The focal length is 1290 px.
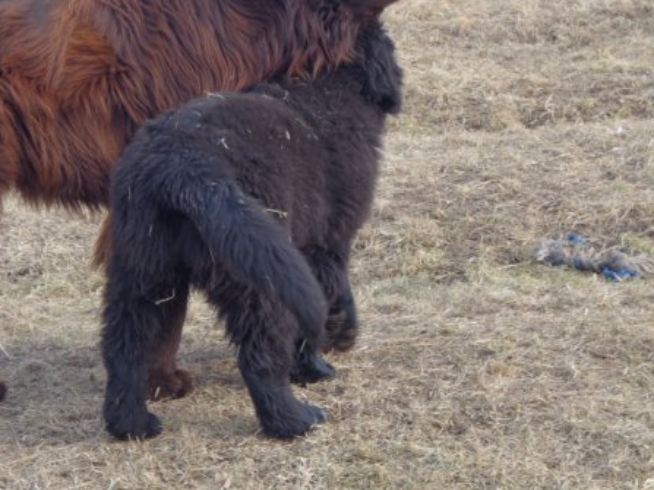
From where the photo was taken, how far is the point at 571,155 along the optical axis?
6.98 m

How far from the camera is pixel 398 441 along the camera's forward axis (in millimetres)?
4093

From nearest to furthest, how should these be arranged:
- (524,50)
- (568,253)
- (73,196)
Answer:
1. (73,196)
2. (568,253)
3. (524,50)

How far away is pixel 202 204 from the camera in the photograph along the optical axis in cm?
384

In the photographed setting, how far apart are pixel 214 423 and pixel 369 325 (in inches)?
44.3

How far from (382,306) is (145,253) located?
1.82 meters

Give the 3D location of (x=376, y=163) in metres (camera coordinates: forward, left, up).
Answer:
(4.76, -0.18, 0.30)

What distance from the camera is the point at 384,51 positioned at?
4.96 meters

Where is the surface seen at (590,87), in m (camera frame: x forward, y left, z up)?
(8.25, -1.67, 1.00)

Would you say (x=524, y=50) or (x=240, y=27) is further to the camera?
(x=524, y=50)

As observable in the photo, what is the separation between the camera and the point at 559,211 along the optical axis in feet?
21.2

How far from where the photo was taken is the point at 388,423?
4.25 metres

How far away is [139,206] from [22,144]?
2.69ft

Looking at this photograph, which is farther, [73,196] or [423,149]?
[423,149]

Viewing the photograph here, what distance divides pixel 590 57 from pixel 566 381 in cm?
476

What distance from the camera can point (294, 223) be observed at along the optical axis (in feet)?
14.3

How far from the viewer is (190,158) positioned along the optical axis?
3.96 metres

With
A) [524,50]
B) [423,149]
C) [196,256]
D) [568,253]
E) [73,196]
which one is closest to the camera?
[196,256]

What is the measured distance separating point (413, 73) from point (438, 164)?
1.80m

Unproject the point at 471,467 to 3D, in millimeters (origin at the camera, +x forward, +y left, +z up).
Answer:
(3884, -426, -654)

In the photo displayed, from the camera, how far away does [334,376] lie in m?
4.72

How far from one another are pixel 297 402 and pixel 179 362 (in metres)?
1.09

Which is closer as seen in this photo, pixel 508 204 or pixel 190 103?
pixel 190 103
